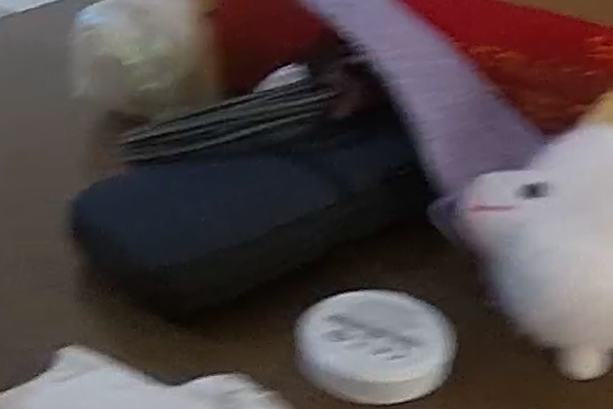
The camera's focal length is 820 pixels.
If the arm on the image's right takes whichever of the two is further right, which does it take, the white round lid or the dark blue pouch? The white round lid.
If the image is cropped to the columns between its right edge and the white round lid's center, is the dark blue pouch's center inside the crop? No.
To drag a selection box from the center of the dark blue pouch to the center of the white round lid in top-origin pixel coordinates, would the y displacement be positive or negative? Positive.
